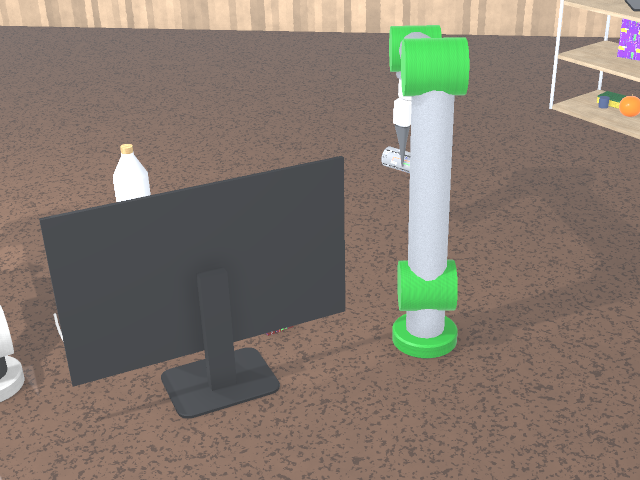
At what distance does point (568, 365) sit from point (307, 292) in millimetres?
580

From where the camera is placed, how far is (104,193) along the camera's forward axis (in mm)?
2693

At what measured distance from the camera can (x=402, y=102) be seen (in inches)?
86.07

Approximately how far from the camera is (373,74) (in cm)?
363.6

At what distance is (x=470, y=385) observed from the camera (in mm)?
1834

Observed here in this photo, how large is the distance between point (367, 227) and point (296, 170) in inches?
30.56

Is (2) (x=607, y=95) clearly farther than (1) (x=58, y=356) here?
Yes

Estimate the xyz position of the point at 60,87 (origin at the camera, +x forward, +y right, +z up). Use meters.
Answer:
(3.586, -1.054, 0.619)

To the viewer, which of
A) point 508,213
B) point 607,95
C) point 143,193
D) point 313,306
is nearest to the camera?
point 313,306

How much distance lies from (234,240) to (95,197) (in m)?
1.088

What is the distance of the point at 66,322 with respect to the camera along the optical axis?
1.641 m

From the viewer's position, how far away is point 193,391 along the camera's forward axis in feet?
5.978

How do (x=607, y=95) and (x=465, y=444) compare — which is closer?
(x=465, y=444)

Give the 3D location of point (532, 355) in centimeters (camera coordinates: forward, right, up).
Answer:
(192.0, 46.2, -25.1)

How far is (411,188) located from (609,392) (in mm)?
581

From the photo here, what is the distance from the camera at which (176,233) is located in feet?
5.439

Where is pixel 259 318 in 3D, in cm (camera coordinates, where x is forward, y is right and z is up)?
(182.6, -12.5, -16.2)

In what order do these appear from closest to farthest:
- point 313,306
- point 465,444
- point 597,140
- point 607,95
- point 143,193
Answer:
point 465,444 < point 313,306 < point 143,193 < point 597,140 < point 607,95

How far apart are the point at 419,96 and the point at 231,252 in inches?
18.61

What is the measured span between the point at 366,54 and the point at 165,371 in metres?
2.341

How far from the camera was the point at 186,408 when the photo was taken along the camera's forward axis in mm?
1775

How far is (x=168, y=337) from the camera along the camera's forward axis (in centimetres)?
175.1

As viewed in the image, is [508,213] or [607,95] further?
[607,95]
